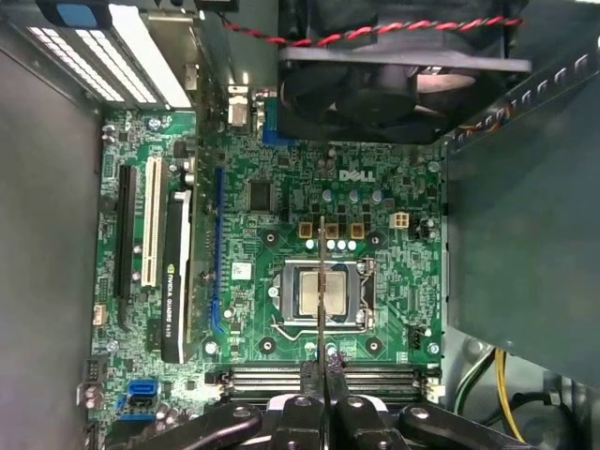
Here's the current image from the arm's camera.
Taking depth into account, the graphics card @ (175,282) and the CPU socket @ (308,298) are 0.100 m apart.
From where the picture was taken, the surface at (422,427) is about 0.094 m away.
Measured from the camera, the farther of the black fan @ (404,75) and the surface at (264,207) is the surface at (264,207).
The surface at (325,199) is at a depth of 0.260 m.
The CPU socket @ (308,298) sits 0.257 m from the camera.
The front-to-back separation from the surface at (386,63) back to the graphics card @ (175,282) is 0.063 m.
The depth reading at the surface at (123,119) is 0.262 m.
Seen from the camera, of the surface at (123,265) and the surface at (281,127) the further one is the surface at (123,265).
